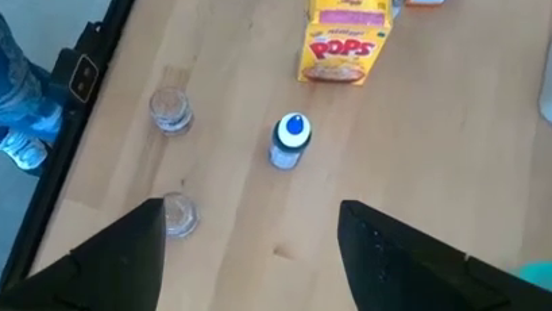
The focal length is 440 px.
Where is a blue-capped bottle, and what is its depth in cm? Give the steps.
Location: (290, 135)
Edges: (273, 135), (307, 147)
Apparent size = sqrt((307 - 273)^2 + (147 - 135)^2) = 36 px
Physical size ≈ 3.2 cm
Depth = focal length * physical size / apparent size = 440 * 3.2 / 36 = 39.1 cm
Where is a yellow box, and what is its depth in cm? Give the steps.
Location: (347, 31)
Edges: (307, 29), (384, 40)
Apparent size = sqrt((384 - 307)^2 + (40 - 29)^2) = 78 px
Physical size ≈ 7.0 cm
Depth = focal length * physical size / apparent size = 440 * 7.0 / 78 = 39.5 cm
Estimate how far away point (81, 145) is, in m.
0.49
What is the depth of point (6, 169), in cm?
135.1
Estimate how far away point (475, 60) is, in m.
0.49
